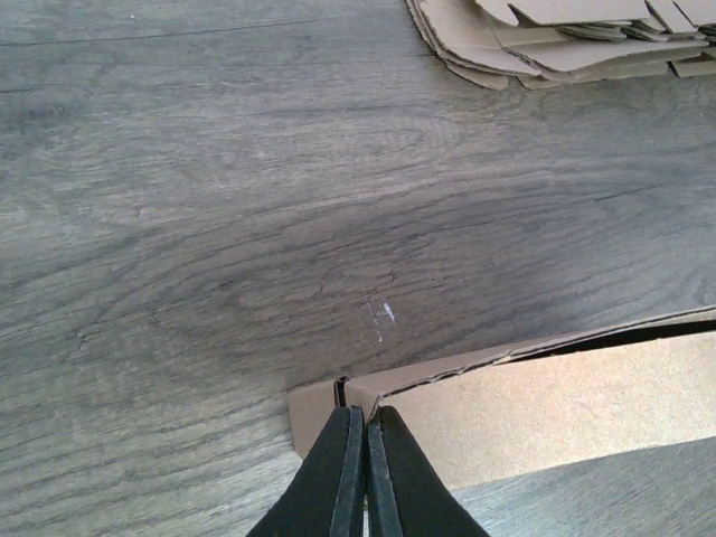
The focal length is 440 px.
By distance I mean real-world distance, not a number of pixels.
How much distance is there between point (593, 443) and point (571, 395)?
0.015 m

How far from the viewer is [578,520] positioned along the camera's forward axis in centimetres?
25.0

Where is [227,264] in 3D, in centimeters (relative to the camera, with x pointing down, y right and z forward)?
(-0.4, -7.6, 24.6)

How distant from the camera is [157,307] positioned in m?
0.230

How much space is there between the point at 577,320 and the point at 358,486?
269 mm

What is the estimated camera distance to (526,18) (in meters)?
0.334

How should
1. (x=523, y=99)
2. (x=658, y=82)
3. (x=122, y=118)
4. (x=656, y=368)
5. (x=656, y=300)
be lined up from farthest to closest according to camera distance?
(x=658, y=82), (x=523, y=99), (x=656, y=300), (x=122, y=118), (x=656, y=368)

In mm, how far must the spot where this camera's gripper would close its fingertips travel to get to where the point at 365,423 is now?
11

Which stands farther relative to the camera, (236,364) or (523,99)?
(523,99)

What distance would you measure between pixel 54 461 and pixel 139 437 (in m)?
0.036

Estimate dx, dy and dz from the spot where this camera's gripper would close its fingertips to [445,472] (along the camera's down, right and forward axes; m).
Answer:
(0.013, 0.019, 0.010)

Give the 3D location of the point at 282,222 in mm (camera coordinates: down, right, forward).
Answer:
(-30, -48, 262)

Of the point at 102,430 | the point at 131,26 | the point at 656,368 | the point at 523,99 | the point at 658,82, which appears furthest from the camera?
the point at 658,82

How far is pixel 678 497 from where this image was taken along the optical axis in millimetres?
269

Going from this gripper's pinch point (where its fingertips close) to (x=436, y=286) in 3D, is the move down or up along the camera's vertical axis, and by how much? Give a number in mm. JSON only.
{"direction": "up", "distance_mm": 26}

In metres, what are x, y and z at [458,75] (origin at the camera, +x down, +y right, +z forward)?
(-0.150, 0.073, 0.333)

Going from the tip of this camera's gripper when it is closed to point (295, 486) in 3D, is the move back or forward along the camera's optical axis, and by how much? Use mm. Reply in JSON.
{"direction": "back", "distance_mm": 35}

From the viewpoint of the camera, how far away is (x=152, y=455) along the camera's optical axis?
20.9 centimetres

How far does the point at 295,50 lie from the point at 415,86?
8.9 cm

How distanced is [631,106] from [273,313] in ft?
1.142

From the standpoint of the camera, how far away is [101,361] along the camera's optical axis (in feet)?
0.708

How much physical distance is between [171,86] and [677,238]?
0.380 metres

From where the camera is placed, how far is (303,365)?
0.786 feet

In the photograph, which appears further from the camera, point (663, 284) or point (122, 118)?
point (663, 284)

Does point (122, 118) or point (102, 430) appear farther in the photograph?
point (122, 118)

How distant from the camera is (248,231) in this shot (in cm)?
25.5

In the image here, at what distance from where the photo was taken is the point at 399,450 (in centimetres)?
7.0
